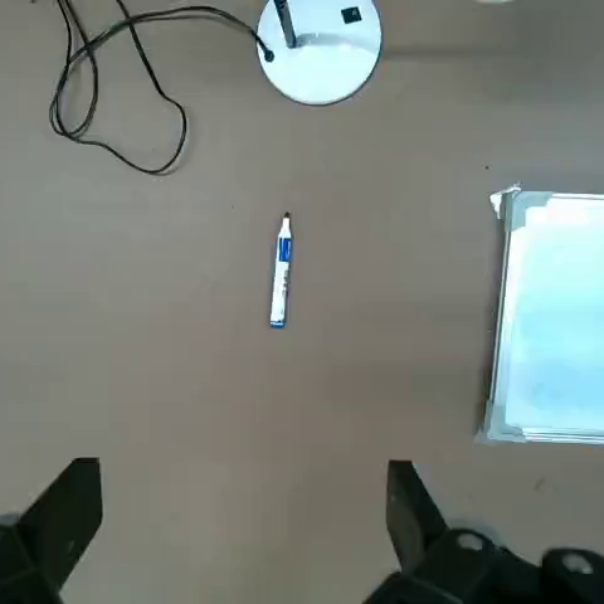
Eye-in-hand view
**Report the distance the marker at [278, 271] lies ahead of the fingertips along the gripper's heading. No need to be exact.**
Around 43 centimetres.

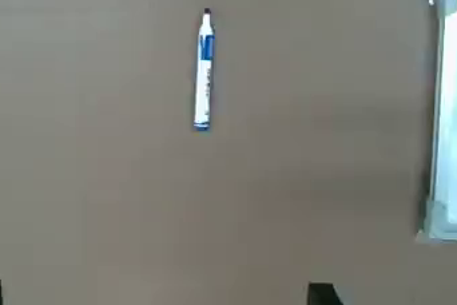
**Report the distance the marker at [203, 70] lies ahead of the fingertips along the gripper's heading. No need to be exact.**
Around 44 centimetres.

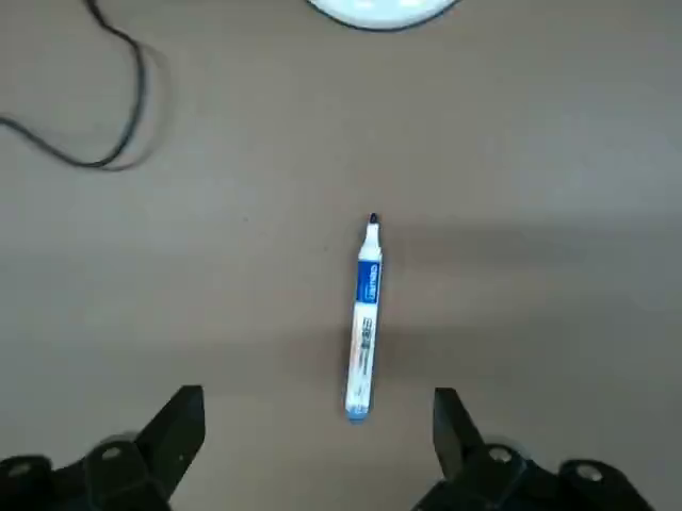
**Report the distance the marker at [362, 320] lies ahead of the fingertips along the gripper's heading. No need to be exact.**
Around 11 centimetres.

